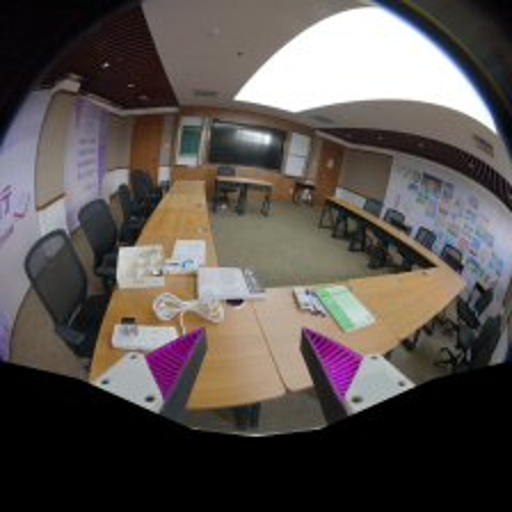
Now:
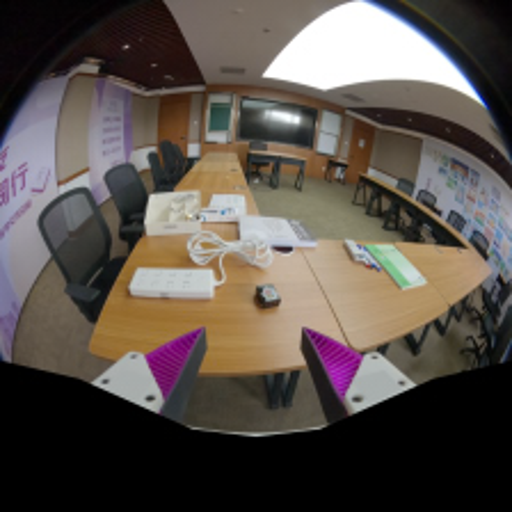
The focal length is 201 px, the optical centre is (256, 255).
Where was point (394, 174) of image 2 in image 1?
[362, 193]
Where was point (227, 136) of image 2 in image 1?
[197, 159]
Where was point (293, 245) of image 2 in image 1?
[244, 297]
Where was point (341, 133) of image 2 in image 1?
[310, 154]
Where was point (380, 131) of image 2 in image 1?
[349, 150]
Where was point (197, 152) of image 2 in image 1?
[167, 176]
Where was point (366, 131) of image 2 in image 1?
[335, 151]
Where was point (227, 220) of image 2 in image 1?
[187, 272]
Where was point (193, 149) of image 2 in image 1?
[163, 173]
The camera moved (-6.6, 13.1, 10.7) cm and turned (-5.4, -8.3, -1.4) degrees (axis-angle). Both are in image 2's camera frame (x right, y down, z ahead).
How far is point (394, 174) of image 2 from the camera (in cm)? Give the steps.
In image 1: (362, 193)
Lens distortion: too large to triangulate
Estimated depth ≈ 489.5 cm
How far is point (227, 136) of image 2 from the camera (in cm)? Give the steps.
In image 1: (197, 159)
Lens distortion: too large to triangulate
Estimated depth ≈ 478.5 cm
